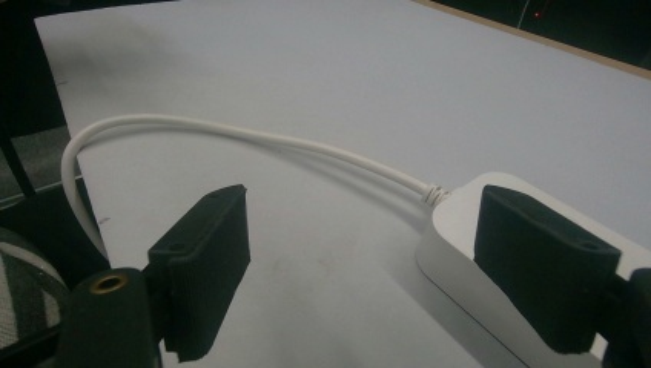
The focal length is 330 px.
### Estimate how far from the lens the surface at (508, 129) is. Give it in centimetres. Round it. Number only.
27

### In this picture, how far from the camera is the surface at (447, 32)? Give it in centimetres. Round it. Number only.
44

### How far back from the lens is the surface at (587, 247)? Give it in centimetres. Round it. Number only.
7

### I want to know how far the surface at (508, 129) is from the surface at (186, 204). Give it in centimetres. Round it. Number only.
25

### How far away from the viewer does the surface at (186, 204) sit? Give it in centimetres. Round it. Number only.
19

